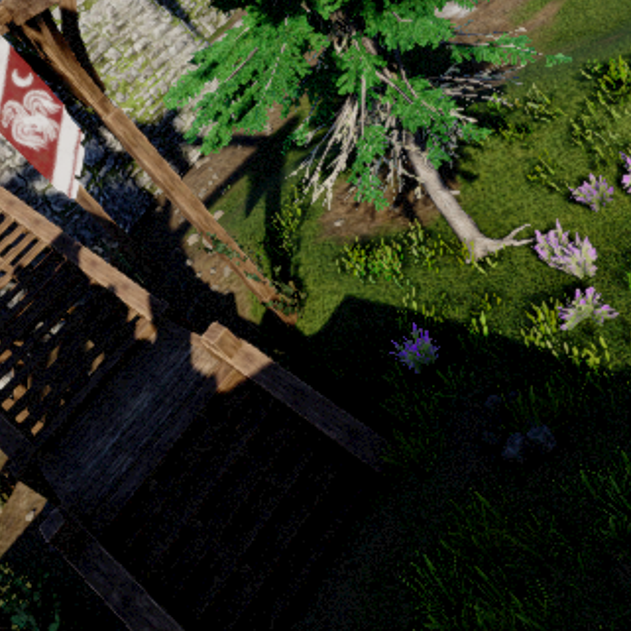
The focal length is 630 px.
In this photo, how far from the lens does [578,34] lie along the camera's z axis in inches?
557

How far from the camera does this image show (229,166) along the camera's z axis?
60.1 ft

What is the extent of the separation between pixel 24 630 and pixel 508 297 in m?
8.19

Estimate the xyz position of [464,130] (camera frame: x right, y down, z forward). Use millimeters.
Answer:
(1738, -2179, 7074)

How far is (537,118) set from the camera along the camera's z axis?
11615 mm

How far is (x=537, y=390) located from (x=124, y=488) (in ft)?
17.6

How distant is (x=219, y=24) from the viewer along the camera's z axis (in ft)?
98.0

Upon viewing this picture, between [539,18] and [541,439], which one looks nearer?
[541,439]

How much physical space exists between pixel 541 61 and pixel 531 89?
77.3 inches

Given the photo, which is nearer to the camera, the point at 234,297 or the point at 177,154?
the point at 234,297

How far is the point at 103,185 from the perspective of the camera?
1885cm

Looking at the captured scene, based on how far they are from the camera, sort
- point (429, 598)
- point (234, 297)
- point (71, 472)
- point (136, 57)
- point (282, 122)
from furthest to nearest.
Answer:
point (136, 57) → point (282, 122) → point (234, 297) → point (71, 472) → point (429, 598)

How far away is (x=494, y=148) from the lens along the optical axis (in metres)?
12.0

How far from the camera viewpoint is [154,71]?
2058cm

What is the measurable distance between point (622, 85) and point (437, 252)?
176 inches

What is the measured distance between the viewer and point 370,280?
10.4m

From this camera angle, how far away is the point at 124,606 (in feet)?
25.8

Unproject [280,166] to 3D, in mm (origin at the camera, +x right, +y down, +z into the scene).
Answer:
(-993, -4233, 17040)

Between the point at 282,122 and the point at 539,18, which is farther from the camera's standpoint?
the point at 282,122

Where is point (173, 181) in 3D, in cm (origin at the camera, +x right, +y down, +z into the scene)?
(-212, -204, 916)

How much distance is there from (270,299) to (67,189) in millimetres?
3838

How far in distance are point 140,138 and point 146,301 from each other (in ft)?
11.6

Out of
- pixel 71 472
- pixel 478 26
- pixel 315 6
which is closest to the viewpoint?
pixel 315 6
